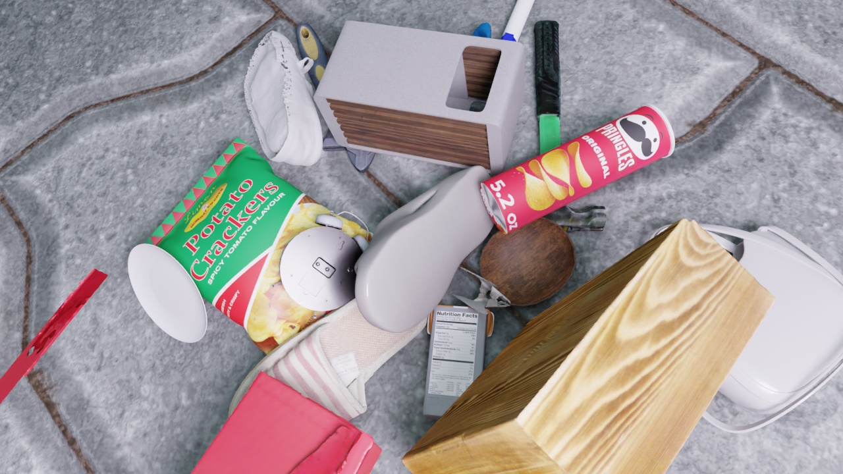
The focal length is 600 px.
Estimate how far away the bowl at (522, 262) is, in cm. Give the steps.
Edges: (479, 262), (575, 262)
Physical span across the view ~ 11.5 cm
Span in pixels = 575 - 479 = 96 px
Distance from the camera = focal length * physical span / span in pixels = 600 * 11.5 / 96 = 71.9 cm
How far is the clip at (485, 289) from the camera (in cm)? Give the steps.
Edges: (459, 269), (508, 299)
Physical span across the view ~ 6.6 cm
Span in pixels = sqrt((508 - 459)**2 + (299 - 269)**2) = 57 px
Distance from the camera = focal length * physical span / span in pixels = 600 * 6.6 / 57 = 69.5 cm
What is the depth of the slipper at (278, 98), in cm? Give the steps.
Edges: (273, 30), (290, 164)
Physical span across the view ~ 18.6 cm
Span in pixels = sqrt((290 - 273)**2 + (164 - 30)**2) = 135 px
Distance from the camera = focal length * physical span / span in pixels = 600 * 18.6 / 135 = 82.7 cm
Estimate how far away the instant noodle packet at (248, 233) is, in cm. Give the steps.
Edges: (309, 196), (176, 339)
Physical span across the view ~ 24.0 cm
Span in pixels = sqrt((309 - 176)**2 + (339 - 196)**2) = 195 px
Distance from the camera = focal length * physical span / span in pixels = 600 * 24.0 / 195 = 73.8 cm
